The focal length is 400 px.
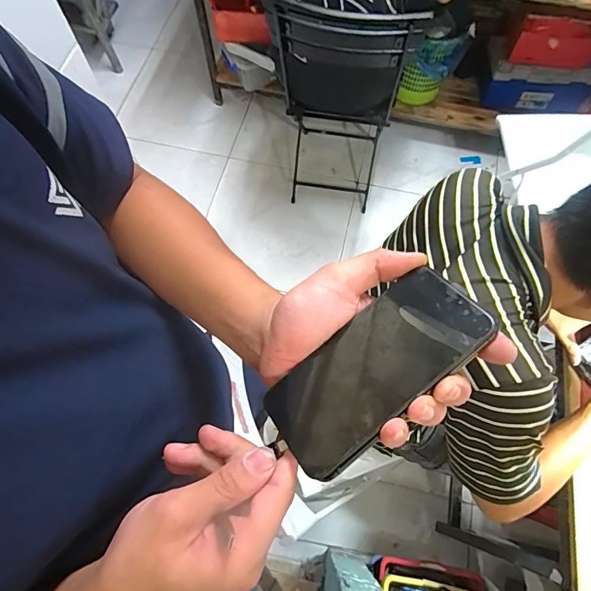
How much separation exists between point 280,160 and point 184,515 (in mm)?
1710

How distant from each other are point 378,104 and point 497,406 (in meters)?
1.08

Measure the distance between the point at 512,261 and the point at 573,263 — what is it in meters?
0.07

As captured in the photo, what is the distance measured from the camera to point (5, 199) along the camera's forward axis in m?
0.23

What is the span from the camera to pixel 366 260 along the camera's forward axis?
0.27 meters

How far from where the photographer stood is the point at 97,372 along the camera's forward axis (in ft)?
0.94

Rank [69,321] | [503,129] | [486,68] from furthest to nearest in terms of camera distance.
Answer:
1. [486,68]
2. [503,129]
3. [69,321]

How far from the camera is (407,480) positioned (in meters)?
1.30

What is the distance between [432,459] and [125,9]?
2.31 m

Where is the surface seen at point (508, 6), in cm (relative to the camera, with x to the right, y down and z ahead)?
(78.1, -105.5, 152.4)

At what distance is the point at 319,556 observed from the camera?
1.15 metres

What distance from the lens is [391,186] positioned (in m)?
1.75

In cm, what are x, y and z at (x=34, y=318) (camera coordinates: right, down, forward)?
(-15.5, 1.4, 24.2)

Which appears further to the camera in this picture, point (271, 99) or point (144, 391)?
point (271, 99)

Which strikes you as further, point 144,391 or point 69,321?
point 144,391

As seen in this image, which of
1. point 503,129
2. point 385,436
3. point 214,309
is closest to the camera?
point 385,436

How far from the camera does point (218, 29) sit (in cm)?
150.8

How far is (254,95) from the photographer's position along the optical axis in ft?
6.00

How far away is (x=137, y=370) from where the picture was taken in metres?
0.32

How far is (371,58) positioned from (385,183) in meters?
0.72

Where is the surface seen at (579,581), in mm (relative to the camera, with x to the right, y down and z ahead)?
(435, 439, 594)

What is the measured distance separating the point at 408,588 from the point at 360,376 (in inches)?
35.31

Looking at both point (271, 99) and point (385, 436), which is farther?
point (271, 99)
